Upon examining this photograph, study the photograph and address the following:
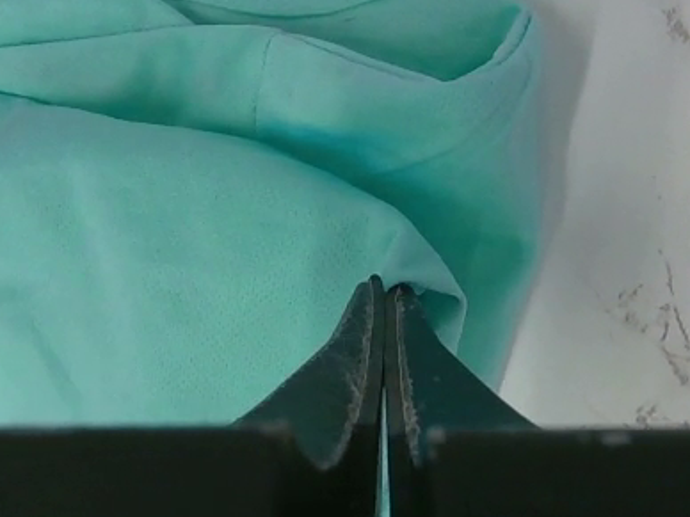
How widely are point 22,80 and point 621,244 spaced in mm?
174

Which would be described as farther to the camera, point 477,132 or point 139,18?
point 139,18

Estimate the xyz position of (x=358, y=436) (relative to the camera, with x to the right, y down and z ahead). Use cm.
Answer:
(0.2, 1.9, 7.5)

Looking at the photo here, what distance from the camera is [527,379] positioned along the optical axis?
188 millimetres

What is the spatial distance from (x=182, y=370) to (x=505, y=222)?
3.72 inches

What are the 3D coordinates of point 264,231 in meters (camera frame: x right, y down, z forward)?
(-0.019, -0.007, 0.172)

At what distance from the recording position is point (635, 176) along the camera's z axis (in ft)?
0.545

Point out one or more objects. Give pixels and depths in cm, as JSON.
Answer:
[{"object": "cloth", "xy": [150, 185], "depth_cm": 18.0}]

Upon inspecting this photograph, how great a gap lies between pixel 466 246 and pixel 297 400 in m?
0.096

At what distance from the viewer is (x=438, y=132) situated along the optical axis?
6.41 inches

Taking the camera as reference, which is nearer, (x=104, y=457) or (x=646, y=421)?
(x=104, y=457)

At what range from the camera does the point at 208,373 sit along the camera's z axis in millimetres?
190

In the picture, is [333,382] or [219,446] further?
[333,382]

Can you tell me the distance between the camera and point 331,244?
0.545 ft

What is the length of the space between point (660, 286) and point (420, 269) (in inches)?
2.44

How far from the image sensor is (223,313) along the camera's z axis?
0.598ft

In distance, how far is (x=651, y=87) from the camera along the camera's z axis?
160mm

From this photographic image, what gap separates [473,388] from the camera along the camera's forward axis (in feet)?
0.298
